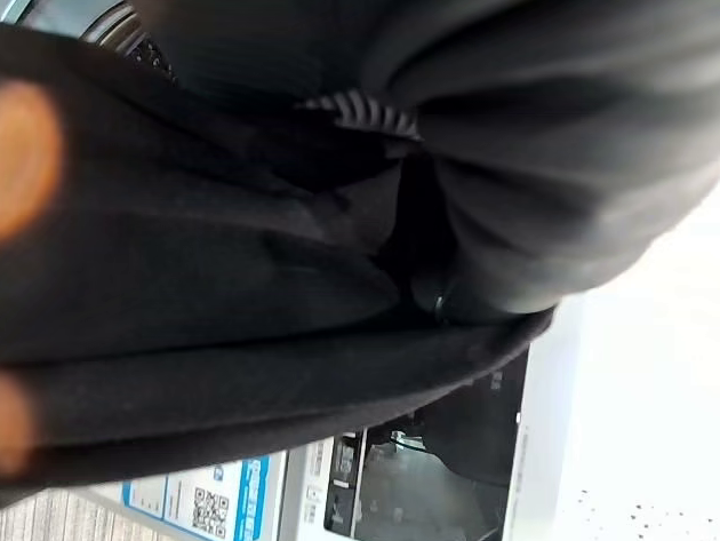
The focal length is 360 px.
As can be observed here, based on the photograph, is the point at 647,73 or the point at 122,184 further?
the point at 122,184

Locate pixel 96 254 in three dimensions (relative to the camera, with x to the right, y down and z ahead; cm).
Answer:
(-5.5, -0.3, 7.7)

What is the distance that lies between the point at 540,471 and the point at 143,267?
0.237 m

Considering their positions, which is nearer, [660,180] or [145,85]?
[660,180]

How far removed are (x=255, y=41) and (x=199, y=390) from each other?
0.068 metres

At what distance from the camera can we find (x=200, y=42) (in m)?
0.067

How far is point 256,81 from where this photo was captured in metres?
0.074

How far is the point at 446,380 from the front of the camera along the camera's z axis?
0.282ft

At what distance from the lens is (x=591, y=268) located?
69mm

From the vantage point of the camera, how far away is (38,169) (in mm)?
72

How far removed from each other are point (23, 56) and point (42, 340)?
0.057 metres

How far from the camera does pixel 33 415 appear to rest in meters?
0.065

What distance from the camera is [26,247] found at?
71mm

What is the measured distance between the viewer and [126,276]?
7.8 centimetres

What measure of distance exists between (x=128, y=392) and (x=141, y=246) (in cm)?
3.1

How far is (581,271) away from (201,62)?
0.084 metres

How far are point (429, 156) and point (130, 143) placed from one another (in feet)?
0.220

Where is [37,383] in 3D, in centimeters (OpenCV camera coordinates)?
(-6.0, 2.1, 6.6)

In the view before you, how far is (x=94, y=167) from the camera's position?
79mm

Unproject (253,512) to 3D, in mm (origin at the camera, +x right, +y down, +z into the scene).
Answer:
(-69, 156, 223)

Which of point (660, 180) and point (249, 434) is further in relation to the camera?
point (249, 434)
